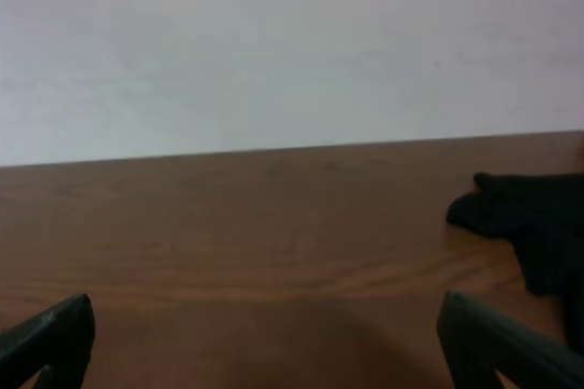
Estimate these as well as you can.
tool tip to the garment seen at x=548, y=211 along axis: 26cm
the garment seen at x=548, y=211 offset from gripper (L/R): right: 30cm
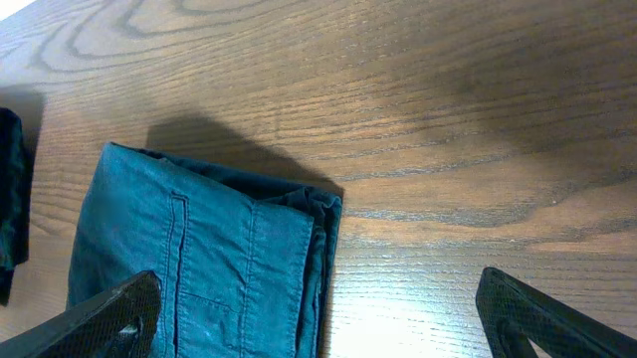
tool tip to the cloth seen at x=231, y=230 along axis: 11cm
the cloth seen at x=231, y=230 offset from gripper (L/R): left: 6cm
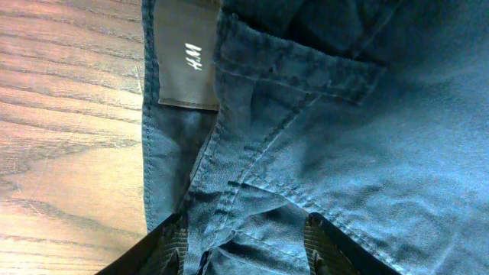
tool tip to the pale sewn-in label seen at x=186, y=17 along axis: 3cm
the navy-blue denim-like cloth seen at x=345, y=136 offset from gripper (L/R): right: 4cm
